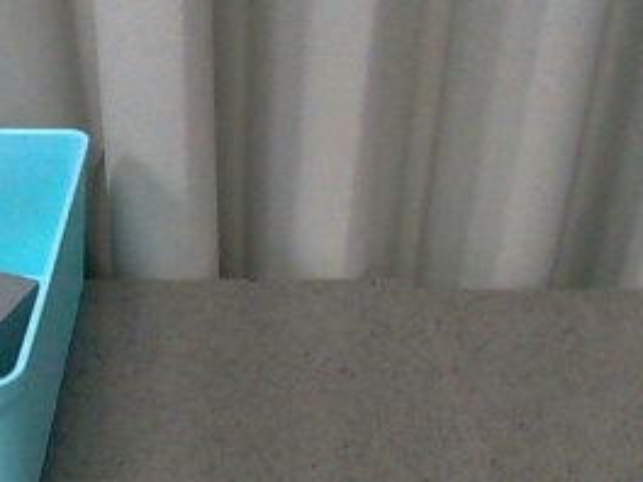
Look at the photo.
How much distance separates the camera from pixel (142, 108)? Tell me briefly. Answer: Roughly 55.9cm.
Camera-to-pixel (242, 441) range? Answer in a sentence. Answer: It's about 48.5cm away.
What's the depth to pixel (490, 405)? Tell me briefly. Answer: Maybe 52.6cm.
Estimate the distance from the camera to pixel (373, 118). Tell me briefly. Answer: Roughly 57.9cm from the viewpoint.
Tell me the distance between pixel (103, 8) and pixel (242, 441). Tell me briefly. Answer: Around 25.0cm.
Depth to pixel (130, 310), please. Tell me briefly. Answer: 57.6cm from the camera.
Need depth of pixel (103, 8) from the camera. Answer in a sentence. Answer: I'd estimate 53.2cm.
